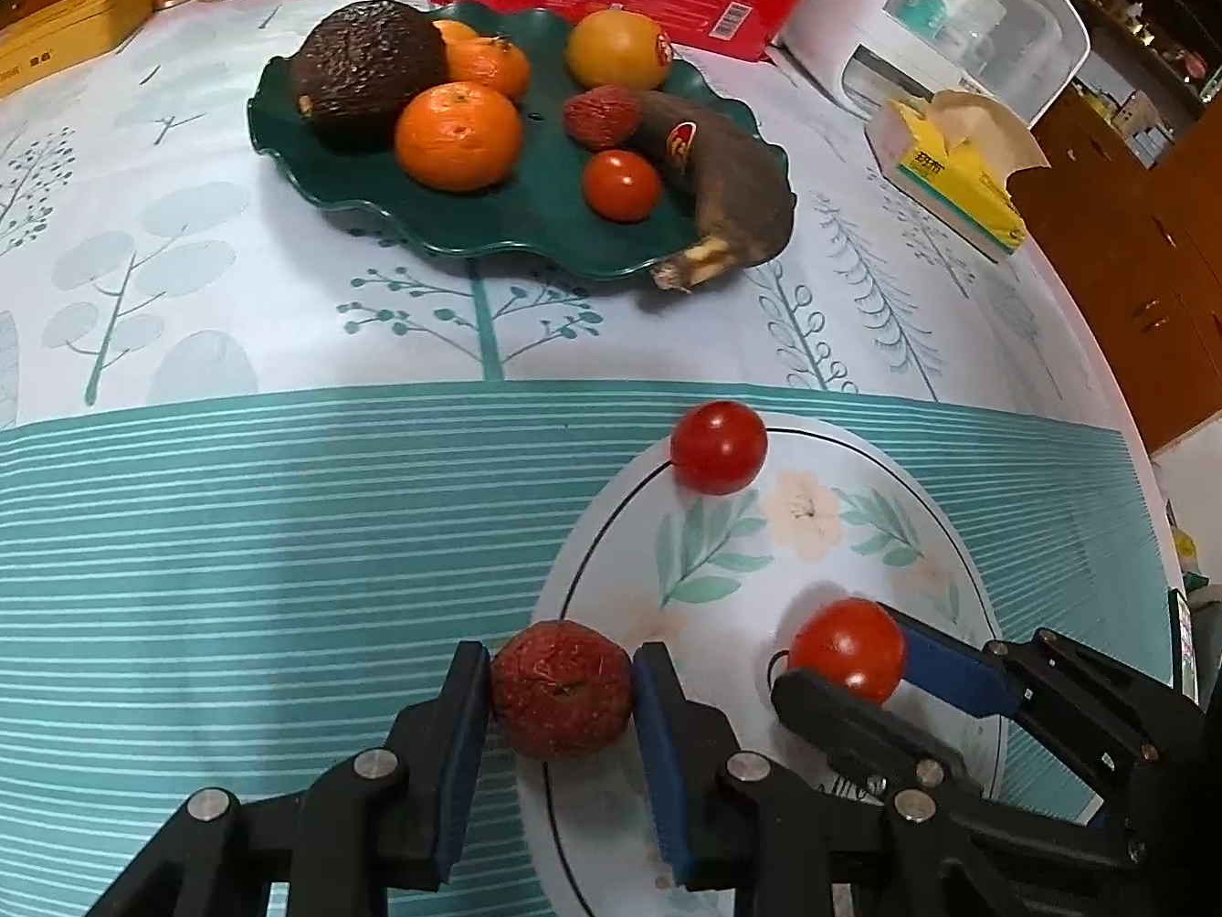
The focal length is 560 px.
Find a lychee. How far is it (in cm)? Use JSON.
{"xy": [561, 701], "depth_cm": 10.7}
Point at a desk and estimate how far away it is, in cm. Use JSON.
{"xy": [191, 540], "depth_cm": 12.2}
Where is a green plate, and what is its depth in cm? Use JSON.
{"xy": [547, 220], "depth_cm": 18.4}
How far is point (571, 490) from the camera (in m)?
0.153
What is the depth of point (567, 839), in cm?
12.0
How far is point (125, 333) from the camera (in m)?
0.135
